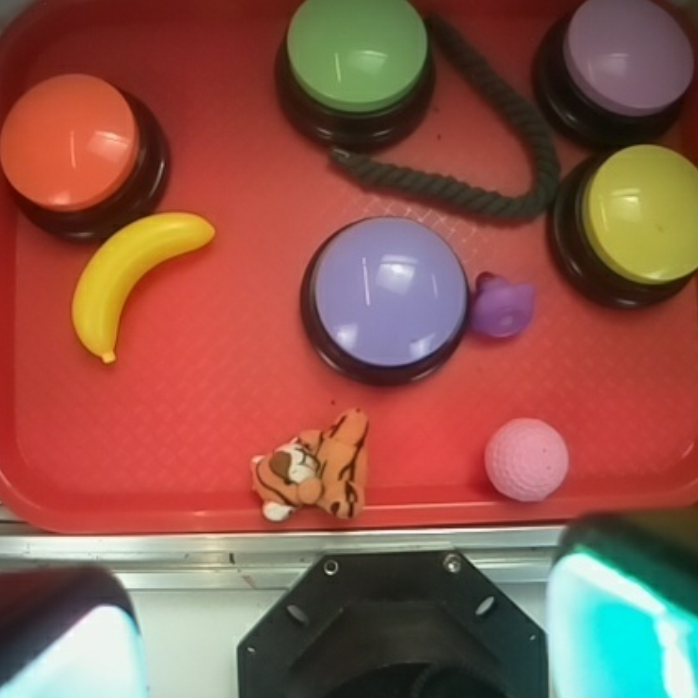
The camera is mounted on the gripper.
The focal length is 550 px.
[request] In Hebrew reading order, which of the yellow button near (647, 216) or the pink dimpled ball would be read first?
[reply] The yellow button
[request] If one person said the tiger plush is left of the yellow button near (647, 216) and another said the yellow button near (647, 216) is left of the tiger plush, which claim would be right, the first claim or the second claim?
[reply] The first claim
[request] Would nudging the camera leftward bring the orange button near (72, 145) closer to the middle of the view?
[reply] Yes
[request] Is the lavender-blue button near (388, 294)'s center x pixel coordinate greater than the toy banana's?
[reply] Yes
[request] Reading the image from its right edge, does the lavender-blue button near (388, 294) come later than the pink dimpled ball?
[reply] Yes
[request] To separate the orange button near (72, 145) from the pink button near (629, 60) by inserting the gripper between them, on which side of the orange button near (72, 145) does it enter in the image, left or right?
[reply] Right
